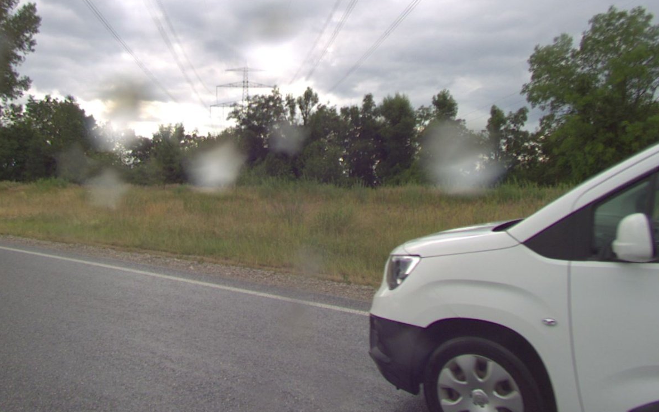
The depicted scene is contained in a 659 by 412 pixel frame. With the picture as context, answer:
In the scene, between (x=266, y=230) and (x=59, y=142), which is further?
(x=59, y=142)

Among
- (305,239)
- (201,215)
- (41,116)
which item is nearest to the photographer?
(305,239)

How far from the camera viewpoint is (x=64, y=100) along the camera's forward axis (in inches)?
2652

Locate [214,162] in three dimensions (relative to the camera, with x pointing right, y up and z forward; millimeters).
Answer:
(-12416, 4549, 58412)

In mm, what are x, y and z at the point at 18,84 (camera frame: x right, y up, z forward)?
(-43678, 16520, 72308)

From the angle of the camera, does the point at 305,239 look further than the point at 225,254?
Yes

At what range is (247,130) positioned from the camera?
5189 cm

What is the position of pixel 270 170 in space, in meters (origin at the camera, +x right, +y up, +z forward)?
(-5.35, 3.11, 49.07)

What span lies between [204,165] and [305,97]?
1242 centimetres

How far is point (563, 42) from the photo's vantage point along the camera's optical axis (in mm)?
43284

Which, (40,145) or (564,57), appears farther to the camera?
(40,145)

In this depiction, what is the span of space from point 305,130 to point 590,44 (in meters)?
24.2

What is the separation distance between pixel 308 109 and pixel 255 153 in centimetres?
705

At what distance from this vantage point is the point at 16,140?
58.9 meters

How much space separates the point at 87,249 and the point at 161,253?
1.73 metres

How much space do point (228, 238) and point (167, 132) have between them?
5267cm

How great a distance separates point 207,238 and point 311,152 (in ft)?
126

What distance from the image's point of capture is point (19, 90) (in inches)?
2759

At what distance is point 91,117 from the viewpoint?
72179 mm

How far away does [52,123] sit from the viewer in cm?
5756

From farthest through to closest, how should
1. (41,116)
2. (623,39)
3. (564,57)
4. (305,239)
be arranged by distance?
(41,116) > (564,57) > (623,39) > (305,239)

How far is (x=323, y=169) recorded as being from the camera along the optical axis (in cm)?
4422

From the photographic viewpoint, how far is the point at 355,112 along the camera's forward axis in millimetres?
51349
